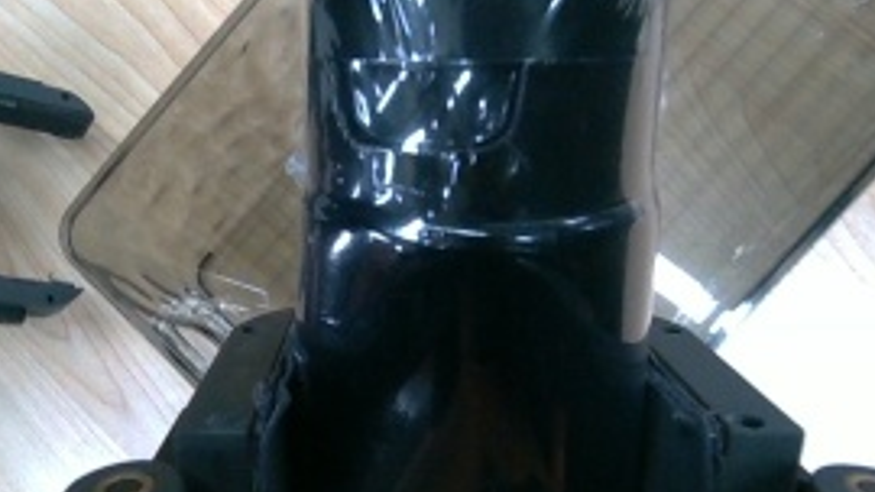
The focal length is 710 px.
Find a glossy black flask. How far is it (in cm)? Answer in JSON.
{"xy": [487, 63], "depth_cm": 6.2}
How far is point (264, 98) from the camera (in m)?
0.238
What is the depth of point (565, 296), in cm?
6.9
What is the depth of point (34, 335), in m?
0.289
